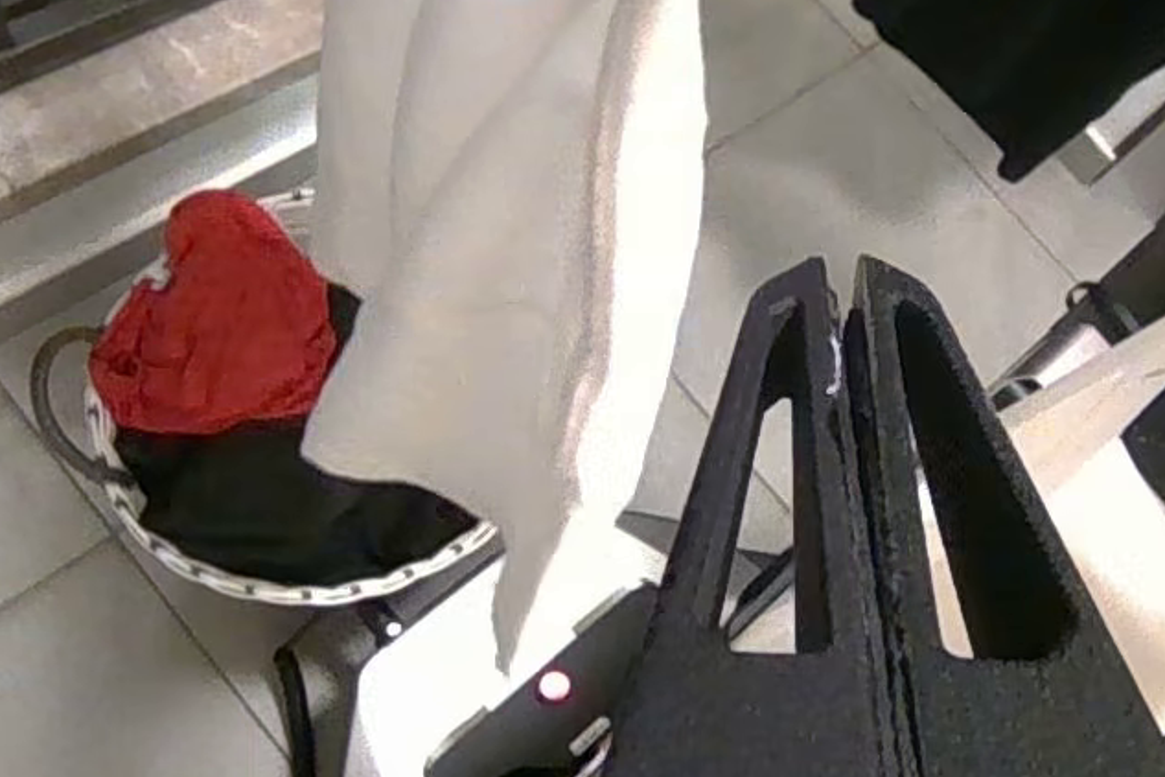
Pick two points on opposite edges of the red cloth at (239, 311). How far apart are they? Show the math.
Physical size ≈ 18.0 cm
Endpoints: (171, 433), (284, 233)
Size in the image = √((284 − 171)² + (433 − 233)²) = 230 px
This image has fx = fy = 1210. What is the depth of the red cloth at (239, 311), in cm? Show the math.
Depth = focal length × physical size ÷ size in the image = 1210 × 18.0 ÷ 230 = 94.7 cm
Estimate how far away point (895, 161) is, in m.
1.60
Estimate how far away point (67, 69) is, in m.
1.05
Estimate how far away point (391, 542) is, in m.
0.96
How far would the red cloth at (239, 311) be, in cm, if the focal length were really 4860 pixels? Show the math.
Depth = focal length × physical size ÷ size in the image = 4860 × 18.0 ÷ 230 = 380.3 cm
